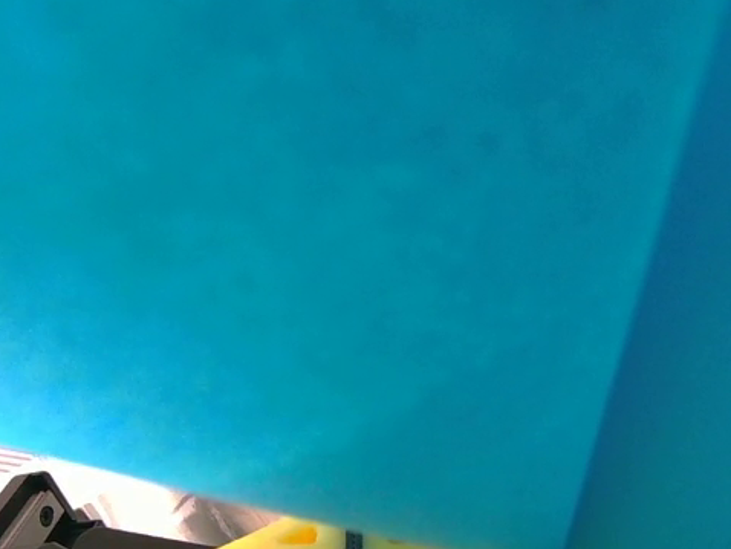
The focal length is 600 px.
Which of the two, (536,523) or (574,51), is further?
(536,523)

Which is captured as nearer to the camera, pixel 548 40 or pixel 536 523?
pixel 548 40

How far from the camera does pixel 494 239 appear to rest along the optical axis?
0.05 metres

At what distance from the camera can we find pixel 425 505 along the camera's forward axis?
0.07m

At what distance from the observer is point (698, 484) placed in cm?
5.1

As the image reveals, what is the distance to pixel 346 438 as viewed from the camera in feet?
0.20

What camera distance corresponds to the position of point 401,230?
0.05m

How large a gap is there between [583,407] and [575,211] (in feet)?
0.06

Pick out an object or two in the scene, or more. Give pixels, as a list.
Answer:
- paper [323,172]

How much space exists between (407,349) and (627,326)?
0.02 m

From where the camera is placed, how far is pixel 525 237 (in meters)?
0.05

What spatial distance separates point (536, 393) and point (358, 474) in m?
0.02

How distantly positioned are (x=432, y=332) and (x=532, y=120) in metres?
0.02

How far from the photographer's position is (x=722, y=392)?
48 millimetres

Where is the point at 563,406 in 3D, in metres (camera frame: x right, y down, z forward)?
(0.019, 0.012, 0.057)

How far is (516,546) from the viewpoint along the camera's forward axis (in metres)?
0.07

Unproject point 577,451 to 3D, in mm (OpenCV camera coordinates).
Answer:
(21, 18, 59)
